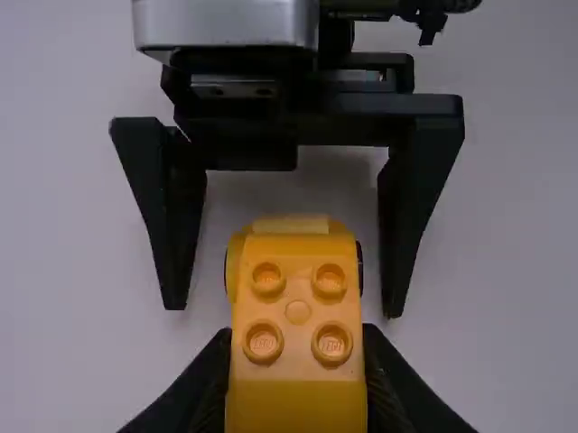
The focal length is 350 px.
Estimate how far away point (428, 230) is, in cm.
18.9
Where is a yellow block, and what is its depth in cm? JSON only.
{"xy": [295, 376], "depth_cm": 7.9}
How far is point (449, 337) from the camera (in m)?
0.158
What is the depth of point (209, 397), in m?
0.066
